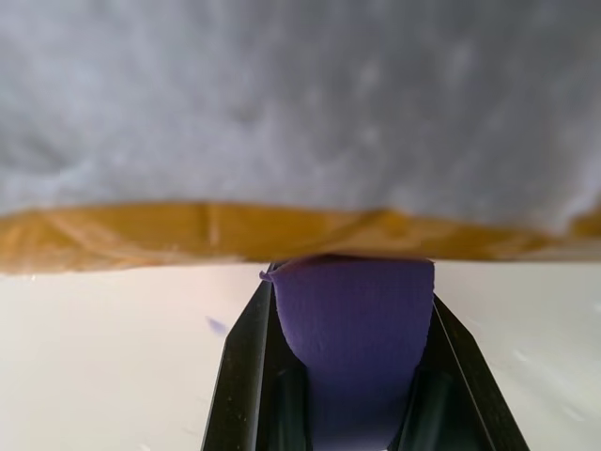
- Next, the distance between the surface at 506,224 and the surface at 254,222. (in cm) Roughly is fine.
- That's roughly 4cm.
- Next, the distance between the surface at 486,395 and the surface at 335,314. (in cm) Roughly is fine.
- That's roughly 3cm.
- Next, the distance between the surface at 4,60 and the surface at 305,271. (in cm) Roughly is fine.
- That's roughly 5cm.
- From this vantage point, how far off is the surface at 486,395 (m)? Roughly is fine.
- Looks like 0.06m.
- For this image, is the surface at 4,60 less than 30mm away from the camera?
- No
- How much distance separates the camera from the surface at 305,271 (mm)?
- 62mm.
